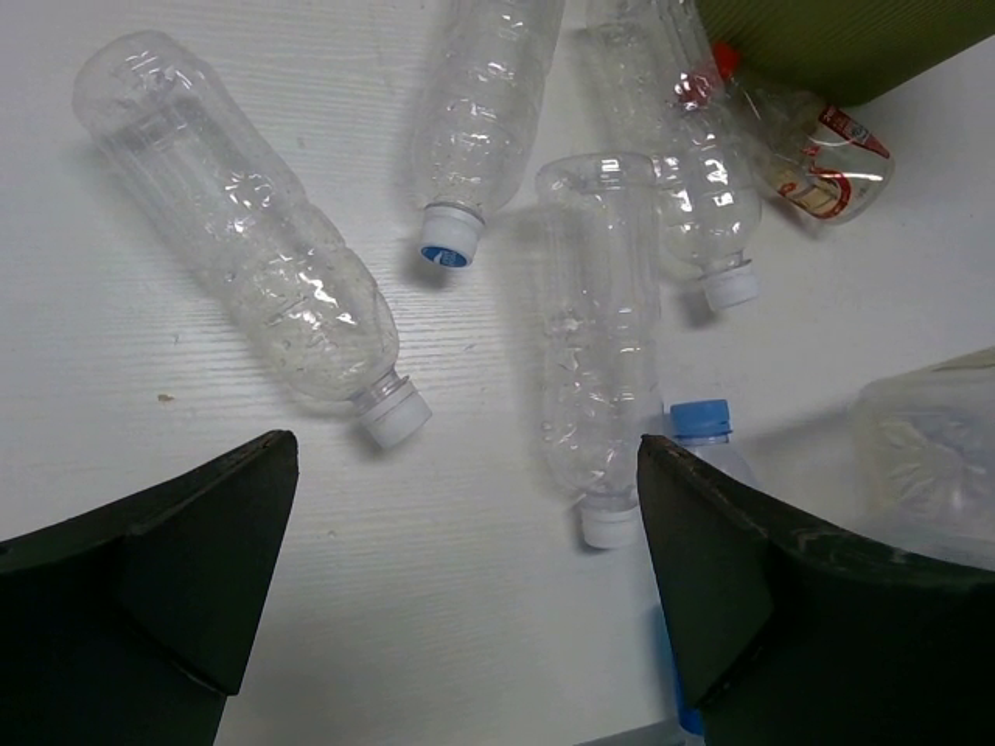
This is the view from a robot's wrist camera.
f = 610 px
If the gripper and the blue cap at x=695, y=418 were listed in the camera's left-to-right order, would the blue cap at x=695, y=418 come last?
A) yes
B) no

A) yes

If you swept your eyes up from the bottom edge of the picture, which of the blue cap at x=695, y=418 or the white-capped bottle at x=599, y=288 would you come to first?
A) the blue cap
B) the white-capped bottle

A) the blue cap

